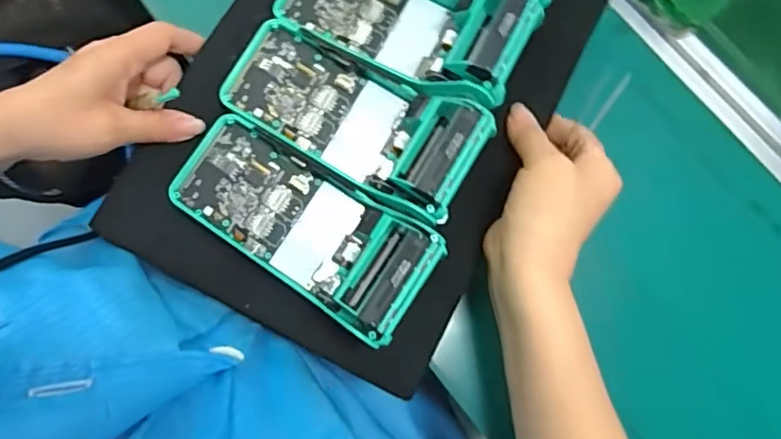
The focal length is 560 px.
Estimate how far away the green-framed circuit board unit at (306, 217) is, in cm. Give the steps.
Edge pixels: (190, 156), (416, 298)
Actual span ≈ 17.3 cm
Apparent span = √((416 − 190)² + (298 − 156)²) = 267 px
Distance = focal length × actual span ÷ apparent span = 560 × 17.3 ÷ 267 = 36.3 cm
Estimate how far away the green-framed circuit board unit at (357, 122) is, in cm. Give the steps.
Edge pixels: (241, 54), (468, 172)
Actual span ≈ 17.1 cm
Apparent span = √((468 − 241)² + (172 − 54)²) = 256 px
Distance = focal length × actual span ÷ apparent span = 560 × 17.1 ÷ 256 = 37.4 cm
